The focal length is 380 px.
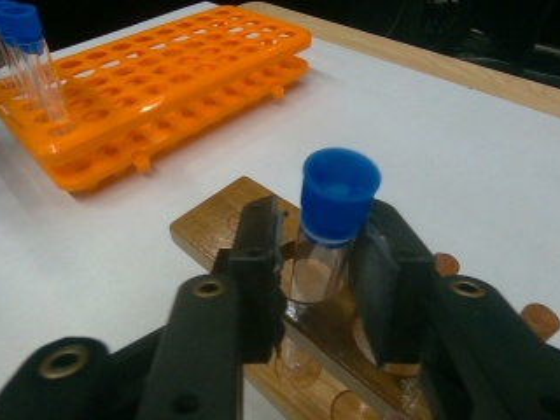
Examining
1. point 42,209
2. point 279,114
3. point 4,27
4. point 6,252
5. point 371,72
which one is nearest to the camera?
point 4,27

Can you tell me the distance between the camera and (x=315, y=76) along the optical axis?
377 millimetres

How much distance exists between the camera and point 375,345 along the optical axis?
7.8 centimetres

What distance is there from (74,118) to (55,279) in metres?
0.10

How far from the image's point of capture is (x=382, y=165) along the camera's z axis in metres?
0.28

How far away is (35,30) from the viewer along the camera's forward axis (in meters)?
0.19

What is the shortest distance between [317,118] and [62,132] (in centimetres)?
19.2

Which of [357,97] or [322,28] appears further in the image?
[322,28]

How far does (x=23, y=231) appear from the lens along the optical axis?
0.792ft

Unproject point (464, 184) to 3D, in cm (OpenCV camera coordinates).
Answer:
(12.6, -1.7, 26.0)

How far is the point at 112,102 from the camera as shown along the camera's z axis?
25.9 cm

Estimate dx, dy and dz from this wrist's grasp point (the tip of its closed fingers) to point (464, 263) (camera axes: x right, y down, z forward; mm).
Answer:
(96, 24, 102)

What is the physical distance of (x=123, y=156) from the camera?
0.26 m

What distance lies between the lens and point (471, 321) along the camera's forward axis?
0.06 meters

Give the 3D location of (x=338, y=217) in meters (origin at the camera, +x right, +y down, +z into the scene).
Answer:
(0.011, 0.002, 0.074)

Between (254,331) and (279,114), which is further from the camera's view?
(279,114)

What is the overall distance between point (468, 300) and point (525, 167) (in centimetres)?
25.6

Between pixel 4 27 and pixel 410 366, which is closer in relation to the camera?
pixel 410 366

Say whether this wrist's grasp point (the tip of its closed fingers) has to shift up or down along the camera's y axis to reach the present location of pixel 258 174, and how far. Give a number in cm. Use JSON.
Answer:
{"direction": "up", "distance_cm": 3.2}

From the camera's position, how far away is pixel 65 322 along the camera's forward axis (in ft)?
0.64

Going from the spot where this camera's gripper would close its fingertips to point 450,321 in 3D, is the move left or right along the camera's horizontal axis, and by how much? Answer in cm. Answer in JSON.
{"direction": "right", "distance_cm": 2.0}

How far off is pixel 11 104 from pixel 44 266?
0.12 metres

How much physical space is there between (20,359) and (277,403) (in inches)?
5.03

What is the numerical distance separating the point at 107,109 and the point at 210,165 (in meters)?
0.08

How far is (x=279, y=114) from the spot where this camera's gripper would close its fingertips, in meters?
0.23

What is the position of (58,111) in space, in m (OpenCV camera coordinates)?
(-0.133, -0.060, 0.227)

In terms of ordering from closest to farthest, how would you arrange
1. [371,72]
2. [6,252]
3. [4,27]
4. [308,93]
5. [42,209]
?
[4,27] < [6,252] < [42,209] < [308,93] < [371,72]
